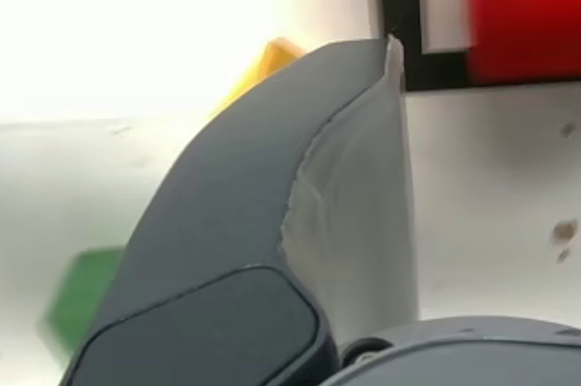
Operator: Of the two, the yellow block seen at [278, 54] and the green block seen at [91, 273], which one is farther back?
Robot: Of the two, the yellow block seen at [278, 54] and the green block seen at [91, 273], the farther is the green block.
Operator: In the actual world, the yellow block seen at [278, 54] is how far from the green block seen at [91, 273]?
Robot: The estimated distance from the green block seen at [91, 273] to the yellow block seen at [278, 54] is 13 cm.
